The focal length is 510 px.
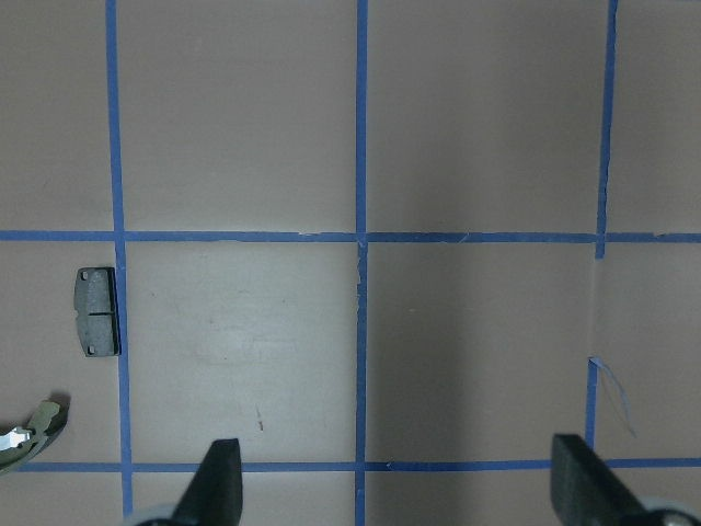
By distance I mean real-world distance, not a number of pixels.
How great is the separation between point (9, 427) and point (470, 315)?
0.488m

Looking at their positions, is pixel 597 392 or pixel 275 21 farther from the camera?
pixel 597 392

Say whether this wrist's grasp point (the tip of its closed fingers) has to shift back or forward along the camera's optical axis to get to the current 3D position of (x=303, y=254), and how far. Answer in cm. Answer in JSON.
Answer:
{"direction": "forward", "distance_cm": 35.0}

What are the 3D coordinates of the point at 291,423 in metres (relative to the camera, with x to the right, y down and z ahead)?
(-0.064, 0.164, 0.526)

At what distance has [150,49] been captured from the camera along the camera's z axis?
48.8 cm

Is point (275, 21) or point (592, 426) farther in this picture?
point (592, 426)

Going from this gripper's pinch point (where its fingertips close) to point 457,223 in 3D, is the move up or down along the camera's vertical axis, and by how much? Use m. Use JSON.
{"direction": "up", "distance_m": 0.100}

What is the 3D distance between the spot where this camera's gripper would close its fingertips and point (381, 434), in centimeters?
38.8

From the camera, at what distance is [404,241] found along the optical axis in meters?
0.511

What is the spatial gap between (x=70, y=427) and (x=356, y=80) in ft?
1.495

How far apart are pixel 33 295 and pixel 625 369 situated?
61.0 centimetres

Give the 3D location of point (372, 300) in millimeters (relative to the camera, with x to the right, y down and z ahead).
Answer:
(20, 36, 516)

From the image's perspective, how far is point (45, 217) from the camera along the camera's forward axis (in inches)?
19.71

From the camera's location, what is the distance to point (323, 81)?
0.495 meters

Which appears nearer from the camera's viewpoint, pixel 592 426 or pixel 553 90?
pixel 553 90

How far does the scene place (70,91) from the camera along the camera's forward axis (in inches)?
19.28

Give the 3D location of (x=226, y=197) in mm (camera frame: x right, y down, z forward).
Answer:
(-126, -67, 503)

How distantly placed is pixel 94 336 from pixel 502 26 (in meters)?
0.504

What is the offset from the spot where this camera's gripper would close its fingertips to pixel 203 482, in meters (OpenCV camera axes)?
(-0.048, -0.006, -0.040)

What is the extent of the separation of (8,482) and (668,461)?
696 millimetres

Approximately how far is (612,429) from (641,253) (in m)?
0.187

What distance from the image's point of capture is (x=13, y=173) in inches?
19.52

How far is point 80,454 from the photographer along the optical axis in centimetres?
52.4

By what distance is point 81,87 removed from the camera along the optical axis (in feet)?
1.606

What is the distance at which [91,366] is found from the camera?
516mm
